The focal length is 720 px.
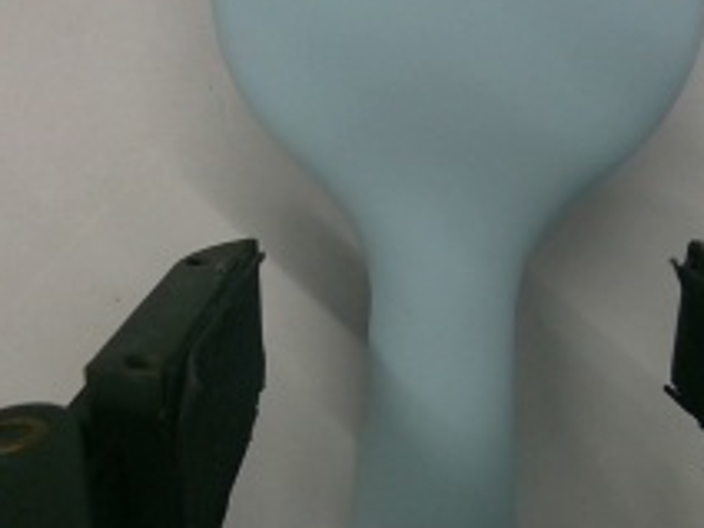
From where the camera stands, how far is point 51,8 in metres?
0.141

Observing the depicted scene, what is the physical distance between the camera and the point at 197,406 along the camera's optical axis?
0.237 feet

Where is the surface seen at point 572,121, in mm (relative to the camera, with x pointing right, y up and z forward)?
(29, 19, 93)

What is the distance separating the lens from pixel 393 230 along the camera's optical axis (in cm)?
9.7

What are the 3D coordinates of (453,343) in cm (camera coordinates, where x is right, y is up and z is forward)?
(1.4, -1.1, 9.6)

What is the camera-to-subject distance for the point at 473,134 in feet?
0.307

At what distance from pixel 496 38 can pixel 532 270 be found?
0.153 feet

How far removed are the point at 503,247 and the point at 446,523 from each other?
37 millimetres

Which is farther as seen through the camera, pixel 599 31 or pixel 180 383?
pixel 599 31

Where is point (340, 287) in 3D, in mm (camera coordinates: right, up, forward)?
(-2, -4, 129)

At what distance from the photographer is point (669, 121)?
126mm

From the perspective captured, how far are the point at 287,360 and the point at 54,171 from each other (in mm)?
56

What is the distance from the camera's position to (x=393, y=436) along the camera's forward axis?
9.8 cm

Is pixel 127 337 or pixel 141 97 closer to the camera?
pixel 127 337

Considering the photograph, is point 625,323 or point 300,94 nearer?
point 300,94

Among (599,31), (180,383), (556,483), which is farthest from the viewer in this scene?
(556,483)

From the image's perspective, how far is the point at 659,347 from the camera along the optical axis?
122mm

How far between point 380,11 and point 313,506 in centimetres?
8.1

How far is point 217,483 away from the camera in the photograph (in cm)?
7.8

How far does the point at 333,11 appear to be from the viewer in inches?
3.80

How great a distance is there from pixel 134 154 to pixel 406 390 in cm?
7.1

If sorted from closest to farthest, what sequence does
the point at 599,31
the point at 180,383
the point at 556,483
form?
the point at 180,383
the point at 599,31
the point at 556,483

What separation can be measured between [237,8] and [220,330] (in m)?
0.047
